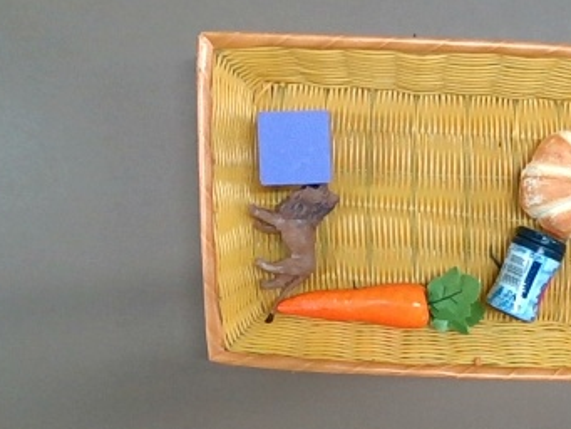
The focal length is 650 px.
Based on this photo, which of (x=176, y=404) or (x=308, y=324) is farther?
(x=176, y=404)

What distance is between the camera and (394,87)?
58.4cm

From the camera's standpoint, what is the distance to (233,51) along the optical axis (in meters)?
0.56

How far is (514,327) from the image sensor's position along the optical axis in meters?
0.58

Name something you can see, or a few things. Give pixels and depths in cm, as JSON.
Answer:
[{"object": "orange wicker basket", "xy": [429, 47], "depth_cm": 52.1}]

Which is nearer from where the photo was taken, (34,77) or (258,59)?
(258,59)

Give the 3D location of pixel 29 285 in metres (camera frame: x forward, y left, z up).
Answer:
(0.660, 0.242, -0.069)

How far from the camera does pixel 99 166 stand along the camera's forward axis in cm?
64.4

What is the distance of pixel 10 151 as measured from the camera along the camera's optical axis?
0.66 meters

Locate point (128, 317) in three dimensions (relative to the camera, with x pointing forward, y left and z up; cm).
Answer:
(64.7, 14.8, -10.0)

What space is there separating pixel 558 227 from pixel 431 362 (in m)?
0.16

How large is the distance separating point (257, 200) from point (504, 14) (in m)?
0.28

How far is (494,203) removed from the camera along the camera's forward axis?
1.920ft

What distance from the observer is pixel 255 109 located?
604 millimetres

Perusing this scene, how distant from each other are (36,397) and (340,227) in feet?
1.12

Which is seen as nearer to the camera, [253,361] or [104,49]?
[253,361]

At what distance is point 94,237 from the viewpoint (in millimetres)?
648

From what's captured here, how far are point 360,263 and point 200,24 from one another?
0.27 m
